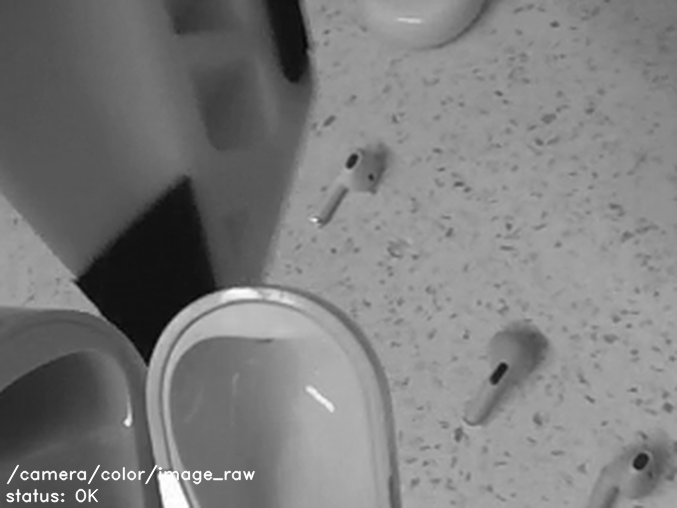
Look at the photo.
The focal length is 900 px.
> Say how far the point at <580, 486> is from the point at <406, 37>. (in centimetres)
Around 17.7 centimetres, point to point.
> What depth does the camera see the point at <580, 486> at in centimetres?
Depth: 26.9 centimetres.
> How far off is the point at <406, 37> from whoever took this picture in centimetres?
Roughly 34.4 centimetres.
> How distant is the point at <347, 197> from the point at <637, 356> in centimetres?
It's about 12.3 centimetres.
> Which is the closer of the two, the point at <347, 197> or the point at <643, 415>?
I'd say the point at <643, 415>.
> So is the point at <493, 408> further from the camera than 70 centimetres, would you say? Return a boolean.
false
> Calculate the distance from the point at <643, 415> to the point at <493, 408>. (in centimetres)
Somewhere around 4.8 centimetres.
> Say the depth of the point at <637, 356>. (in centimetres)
I'd estimate 27.9 centimetres.
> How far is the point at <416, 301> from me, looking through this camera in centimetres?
Estimated at 31.4 centimetres.
